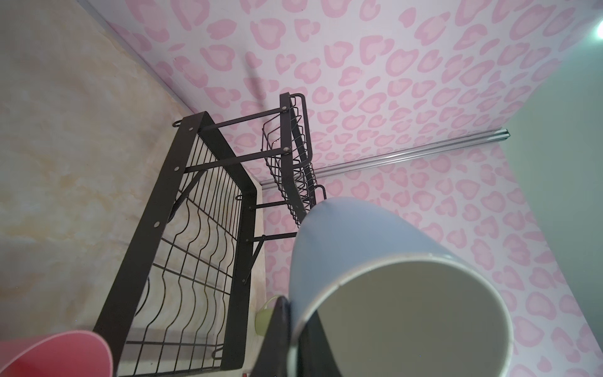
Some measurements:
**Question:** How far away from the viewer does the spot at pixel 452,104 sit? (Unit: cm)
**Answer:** about 64.4 cm

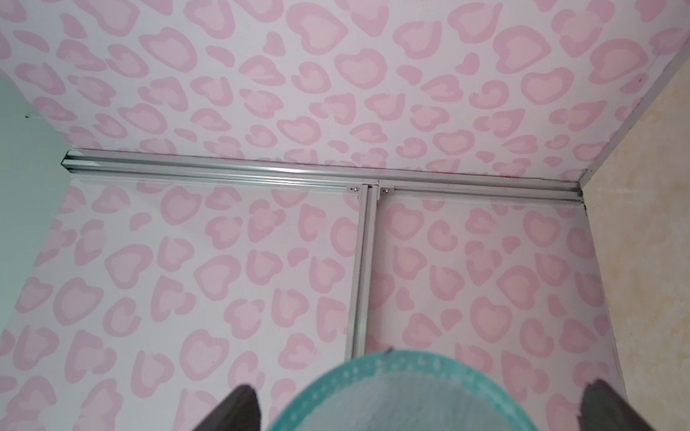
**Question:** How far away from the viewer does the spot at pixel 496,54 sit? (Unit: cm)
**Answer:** about 47.5 cm

